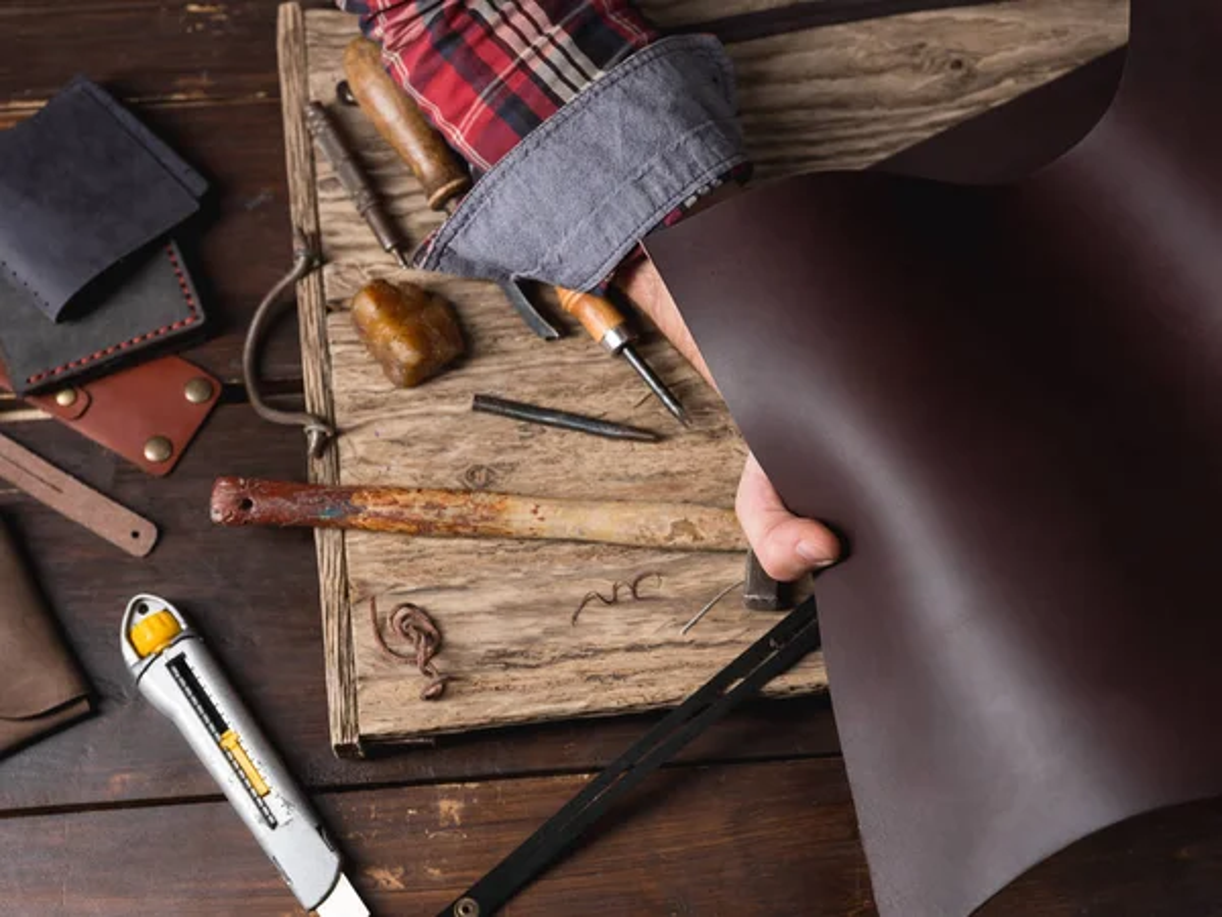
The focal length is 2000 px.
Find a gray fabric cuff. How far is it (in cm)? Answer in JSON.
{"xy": [599, 170], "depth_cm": 79.9}
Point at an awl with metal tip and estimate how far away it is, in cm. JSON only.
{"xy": [420, 151], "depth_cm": 83.6}
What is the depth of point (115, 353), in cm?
84.6
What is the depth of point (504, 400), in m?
0.83
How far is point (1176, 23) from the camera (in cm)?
74.7
